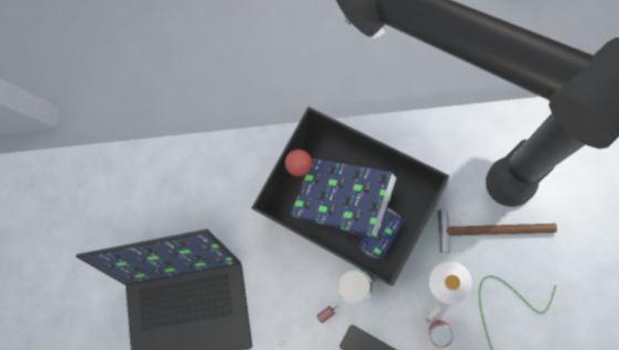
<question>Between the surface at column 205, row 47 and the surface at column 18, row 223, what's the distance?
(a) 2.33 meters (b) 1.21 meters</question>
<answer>b</answer>
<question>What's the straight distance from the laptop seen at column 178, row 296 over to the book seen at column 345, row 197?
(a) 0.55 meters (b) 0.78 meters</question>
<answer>a</answer>
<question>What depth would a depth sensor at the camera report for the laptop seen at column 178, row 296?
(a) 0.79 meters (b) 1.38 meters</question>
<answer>b</answer>
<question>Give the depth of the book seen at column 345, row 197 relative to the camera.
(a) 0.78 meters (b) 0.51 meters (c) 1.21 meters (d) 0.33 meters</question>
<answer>c</answer>
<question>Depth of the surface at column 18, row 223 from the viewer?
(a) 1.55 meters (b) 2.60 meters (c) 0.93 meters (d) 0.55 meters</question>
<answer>a</answer>
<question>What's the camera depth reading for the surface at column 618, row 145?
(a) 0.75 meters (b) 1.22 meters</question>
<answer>b</answer>
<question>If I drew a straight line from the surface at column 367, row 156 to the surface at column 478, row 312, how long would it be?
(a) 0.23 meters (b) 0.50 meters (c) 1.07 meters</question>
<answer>b</answer>
